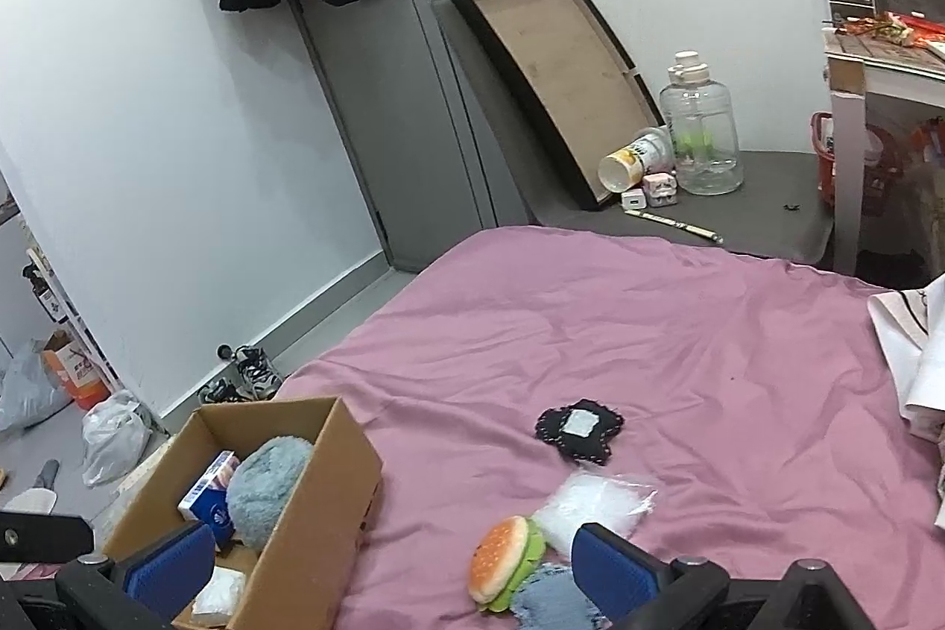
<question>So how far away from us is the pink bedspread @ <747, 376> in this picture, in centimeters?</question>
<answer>Roughly 39.4 centimeters.</answer>
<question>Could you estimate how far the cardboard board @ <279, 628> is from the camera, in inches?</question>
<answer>Roughly 12.0 inches.</answer>
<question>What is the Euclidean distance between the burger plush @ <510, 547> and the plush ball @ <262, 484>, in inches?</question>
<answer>Roughly 7.3 inches.</answer>
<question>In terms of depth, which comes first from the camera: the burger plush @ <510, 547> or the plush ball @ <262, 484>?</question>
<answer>The burger plush.</answer>
